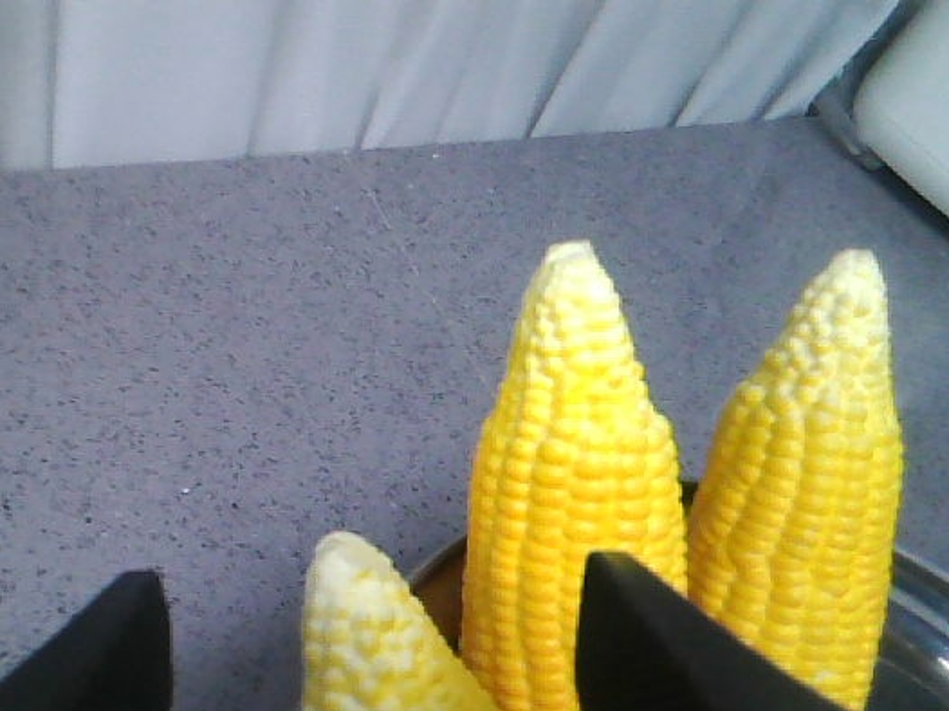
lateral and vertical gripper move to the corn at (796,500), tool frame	Right 3.7 in; down 0.8 in.
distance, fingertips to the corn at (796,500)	4.7 in.
